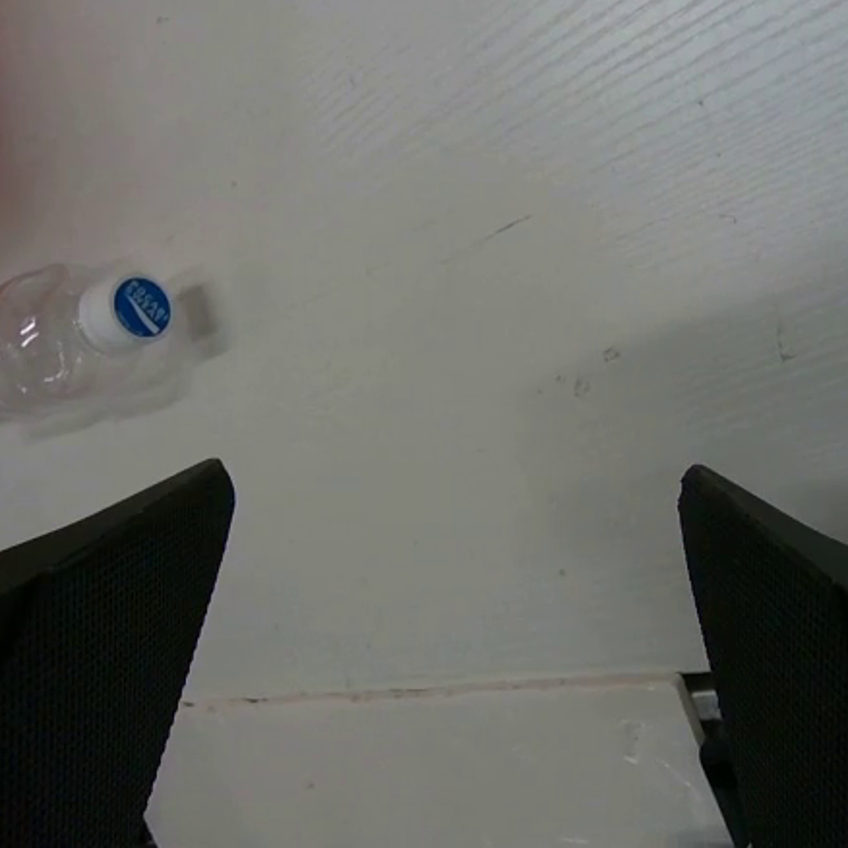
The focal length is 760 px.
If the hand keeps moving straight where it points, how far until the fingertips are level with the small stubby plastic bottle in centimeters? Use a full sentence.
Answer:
Depth-wise, along the approach, the small stubby plastic bottle lies in front of the fingers by 13.9cm.
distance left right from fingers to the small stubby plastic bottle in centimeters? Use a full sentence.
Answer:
Laterally, the small stubby plastic bottle lies away from the gripper tips by 17.8cm left.
